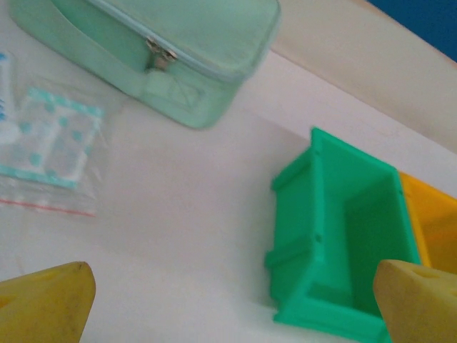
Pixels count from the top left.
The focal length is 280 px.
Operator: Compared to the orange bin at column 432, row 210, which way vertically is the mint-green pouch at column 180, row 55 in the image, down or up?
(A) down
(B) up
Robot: B
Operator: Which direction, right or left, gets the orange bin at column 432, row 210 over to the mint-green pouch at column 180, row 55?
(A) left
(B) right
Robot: A
